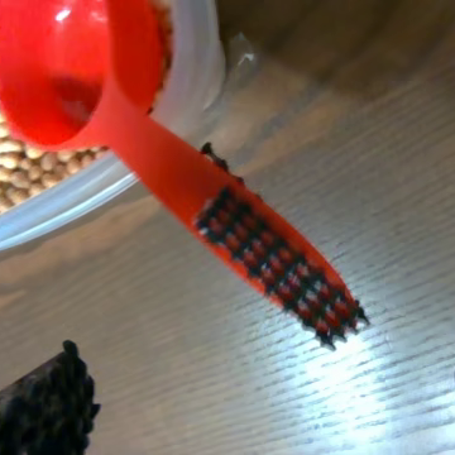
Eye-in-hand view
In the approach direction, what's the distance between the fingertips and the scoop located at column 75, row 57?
0.085 m
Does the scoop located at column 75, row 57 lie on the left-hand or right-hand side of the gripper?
left
